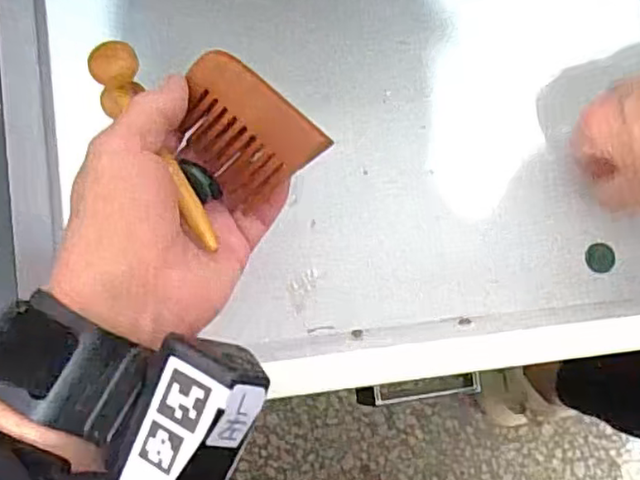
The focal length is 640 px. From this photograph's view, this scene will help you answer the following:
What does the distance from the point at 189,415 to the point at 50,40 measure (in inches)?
11.54

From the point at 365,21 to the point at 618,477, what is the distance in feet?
1.98

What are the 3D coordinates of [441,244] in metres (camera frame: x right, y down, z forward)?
(0.080, 0.003, 0.420)

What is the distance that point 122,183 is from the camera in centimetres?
22.8

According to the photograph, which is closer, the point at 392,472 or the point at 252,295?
the point at 252,295

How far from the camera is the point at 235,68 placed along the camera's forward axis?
0.895 ft

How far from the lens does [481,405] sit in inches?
28.81

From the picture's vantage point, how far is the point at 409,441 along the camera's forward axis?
0.71 meters

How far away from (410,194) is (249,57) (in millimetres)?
139

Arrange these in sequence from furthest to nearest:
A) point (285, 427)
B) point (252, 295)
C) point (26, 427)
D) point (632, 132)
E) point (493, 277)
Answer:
point (285, 427) → point (493, 277) → point (252, 295) → point (632, 132) → point (26, 427)

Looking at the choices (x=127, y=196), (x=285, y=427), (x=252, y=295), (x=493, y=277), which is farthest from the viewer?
(x=285, y=427)

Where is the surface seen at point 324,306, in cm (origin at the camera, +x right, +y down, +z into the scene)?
(0.3, 4.2, 40.2)

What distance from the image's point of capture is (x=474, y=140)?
0.42 metres

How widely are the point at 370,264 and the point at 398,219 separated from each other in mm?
35

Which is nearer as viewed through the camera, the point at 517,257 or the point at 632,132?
the point at 632,132

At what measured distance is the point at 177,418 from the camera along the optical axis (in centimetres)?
19.3

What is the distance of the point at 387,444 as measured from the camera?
0.71 m

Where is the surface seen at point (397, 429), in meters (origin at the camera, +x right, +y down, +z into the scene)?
(0.087, 0.211, 0.712)

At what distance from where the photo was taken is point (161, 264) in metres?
0.23

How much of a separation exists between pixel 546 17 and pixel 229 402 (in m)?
0.37

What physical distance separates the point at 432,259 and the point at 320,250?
7.5cm

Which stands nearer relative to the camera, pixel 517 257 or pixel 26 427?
pixel 26 427

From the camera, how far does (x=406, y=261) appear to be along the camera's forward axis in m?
0.42
